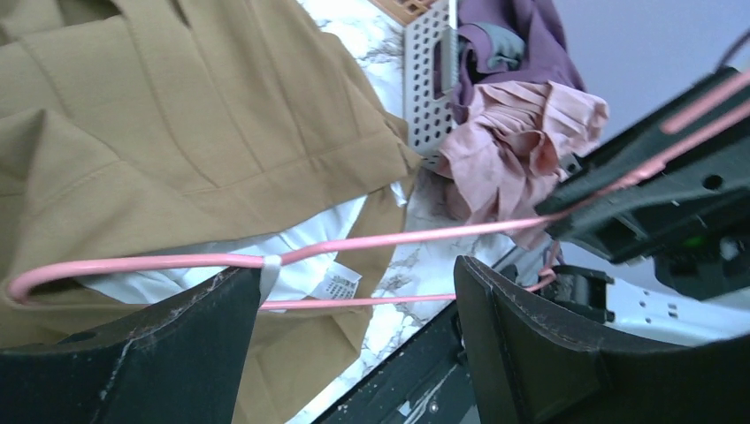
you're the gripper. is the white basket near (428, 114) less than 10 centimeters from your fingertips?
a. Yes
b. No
b
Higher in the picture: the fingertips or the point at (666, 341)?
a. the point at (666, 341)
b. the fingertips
b
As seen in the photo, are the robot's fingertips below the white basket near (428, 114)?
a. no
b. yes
b
